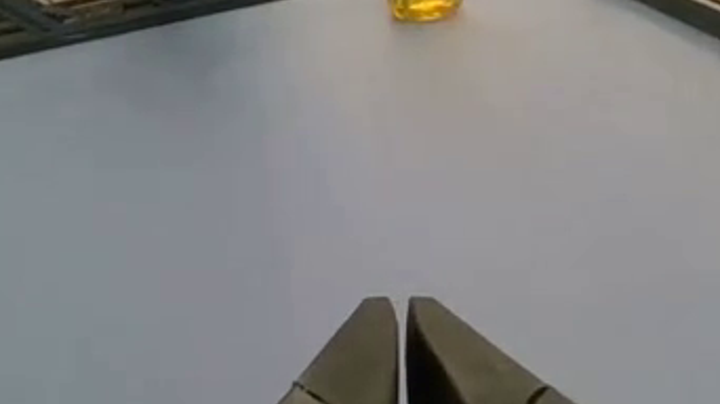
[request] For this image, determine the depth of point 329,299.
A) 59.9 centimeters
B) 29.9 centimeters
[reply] B) 29.9 centimeters
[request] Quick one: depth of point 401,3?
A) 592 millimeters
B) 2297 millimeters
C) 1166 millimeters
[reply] A) 592 millimeters
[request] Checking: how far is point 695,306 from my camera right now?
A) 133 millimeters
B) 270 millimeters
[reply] B) 270 millimeters
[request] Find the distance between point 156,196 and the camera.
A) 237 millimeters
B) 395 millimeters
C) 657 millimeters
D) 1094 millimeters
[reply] B) 395 millimeters
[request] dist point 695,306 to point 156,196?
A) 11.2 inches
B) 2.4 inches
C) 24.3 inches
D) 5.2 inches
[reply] A) 11.2 inches
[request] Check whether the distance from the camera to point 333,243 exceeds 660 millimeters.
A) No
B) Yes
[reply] A) No
